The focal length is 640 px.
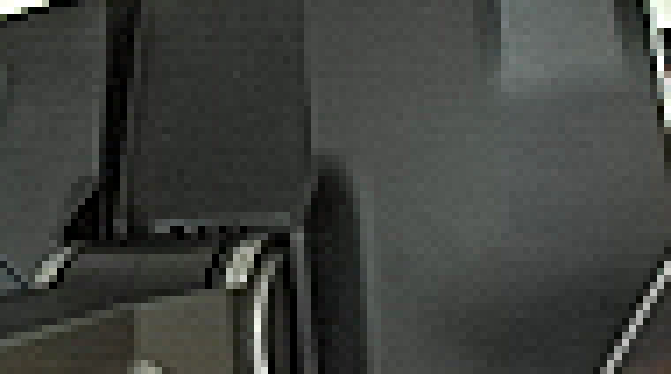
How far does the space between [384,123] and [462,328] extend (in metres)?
0.142

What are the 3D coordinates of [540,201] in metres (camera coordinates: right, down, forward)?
(0.126, 0.007, 0.423)

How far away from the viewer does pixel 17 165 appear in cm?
55.8

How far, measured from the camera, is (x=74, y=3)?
1.835 ft

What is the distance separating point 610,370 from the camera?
400 mm

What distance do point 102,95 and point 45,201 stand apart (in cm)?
10.8

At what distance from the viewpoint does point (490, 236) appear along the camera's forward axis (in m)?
0.426

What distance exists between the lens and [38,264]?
0.531 m

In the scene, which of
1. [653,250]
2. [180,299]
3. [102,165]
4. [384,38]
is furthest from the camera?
[102,165]

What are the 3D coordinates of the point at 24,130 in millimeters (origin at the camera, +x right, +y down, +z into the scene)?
(-291, -52, 561)

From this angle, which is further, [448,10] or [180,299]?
[448,10]

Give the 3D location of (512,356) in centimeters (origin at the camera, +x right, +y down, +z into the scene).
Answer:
(10.4, 10.1, 41.3)

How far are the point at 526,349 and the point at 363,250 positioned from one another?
11.3 centimetres

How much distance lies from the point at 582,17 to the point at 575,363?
213 mm

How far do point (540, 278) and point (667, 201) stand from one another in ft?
0.276

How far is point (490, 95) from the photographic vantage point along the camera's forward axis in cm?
43.6

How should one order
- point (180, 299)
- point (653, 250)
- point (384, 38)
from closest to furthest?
point (180, 299), point (653, 250), point (384, 38)

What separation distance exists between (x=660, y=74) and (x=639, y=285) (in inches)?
5.02

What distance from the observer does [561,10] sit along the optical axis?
1.402 ft

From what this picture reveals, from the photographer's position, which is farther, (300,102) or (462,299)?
(300,102)

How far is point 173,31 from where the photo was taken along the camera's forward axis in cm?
57.2

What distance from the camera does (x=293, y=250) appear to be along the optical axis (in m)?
0.417

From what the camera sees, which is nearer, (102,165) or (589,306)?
(589,306)
